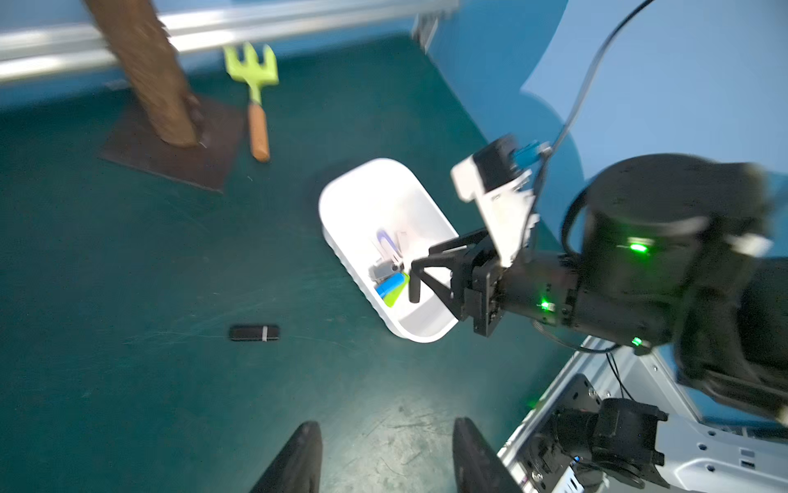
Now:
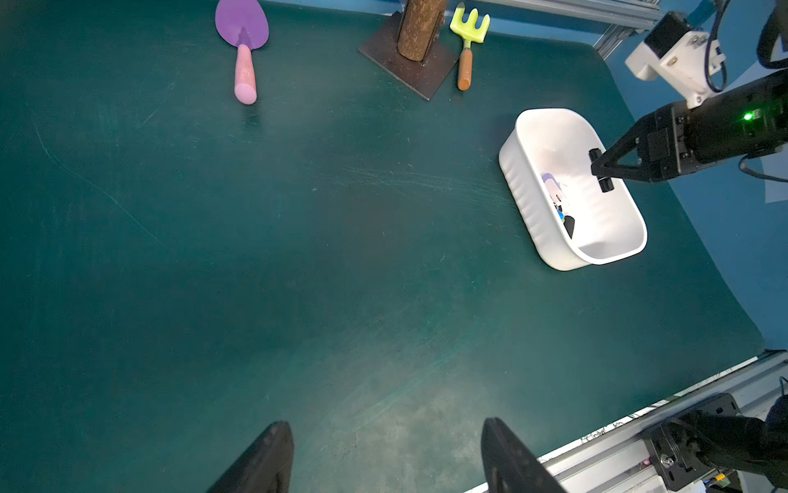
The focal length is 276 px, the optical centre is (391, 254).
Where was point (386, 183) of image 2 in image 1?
[188, 335]
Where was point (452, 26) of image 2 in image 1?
[229, 69]
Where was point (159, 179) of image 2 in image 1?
out of view
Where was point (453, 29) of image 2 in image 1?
[231, 74]
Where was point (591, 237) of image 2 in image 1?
hidden
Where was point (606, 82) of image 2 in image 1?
[433, 78]
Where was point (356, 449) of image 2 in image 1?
out of view
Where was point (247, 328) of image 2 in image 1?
out of view
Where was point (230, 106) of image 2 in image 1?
out of view
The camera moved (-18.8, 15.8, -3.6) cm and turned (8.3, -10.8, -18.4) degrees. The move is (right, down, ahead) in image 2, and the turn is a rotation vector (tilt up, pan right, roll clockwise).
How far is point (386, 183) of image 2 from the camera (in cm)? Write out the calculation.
In image 1: (188, 335)
Lens distortion: small
Corrected for the turn = (188, 335) rotated by (-8.3, 10.8, 18.4) degrees = (234, 311)
Disparity in x = 234 - 386 = -152 px
Pixels from centre = 234 - 391 = -157 px
Depth = (focal length * move right - pixels from centre * move ahead) / disparity = (276 * (-18.8) - (-157) * (-3.6)) / (-152) = (-5188.8 - 565.2) / (-152) = -5754 / (-152) = 37.9 cm
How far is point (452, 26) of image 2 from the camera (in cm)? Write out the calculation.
In image 1: (229, 69)
Lens distortion: small, but non-square pixels can throw off triangulation
Estimated depth: about 50.6 cm
